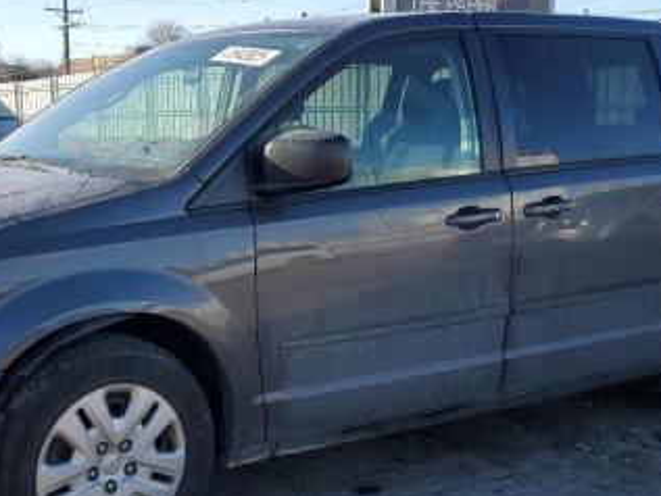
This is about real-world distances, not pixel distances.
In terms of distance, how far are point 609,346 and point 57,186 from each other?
2.64 meters

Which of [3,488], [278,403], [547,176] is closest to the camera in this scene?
[3,488]

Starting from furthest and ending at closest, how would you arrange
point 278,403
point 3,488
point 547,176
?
point 547,176 > point 278,403 > point 3,488

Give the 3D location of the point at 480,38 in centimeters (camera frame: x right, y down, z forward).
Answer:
(62, -88, 459)

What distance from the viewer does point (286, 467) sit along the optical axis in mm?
4587

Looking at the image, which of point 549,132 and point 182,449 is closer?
point 182,449

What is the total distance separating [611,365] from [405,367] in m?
1.30

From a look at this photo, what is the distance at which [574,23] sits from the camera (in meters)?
5.05

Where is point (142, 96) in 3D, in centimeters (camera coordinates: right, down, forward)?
(-78, -63, 441)

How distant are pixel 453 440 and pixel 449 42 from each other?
1816 mm

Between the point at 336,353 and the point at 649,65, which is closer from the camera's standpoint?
the point at 336,353

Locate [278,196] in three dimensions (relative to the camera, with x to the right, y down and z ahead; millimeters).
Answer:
(-186, -181, 3799)

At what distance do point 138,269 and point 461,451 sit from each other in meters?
2.07

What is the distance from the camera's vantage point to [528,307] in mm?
4543

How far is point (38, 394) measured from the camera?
3.23 metres

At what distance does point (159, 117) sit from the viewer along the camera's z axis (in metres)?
4.18

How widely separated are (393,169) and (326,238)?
0.48 metres

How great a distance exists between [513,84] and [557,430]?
171cm

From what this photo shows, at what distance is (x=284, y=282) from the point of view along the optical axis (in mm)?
3780

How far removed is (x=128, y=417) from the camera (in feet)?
11.2

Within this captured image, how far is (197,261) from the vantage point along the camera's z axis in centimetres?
357

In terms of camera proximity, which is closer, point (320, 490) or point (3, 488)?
point (3, 488)

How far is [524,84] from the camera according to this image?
4.67 meters
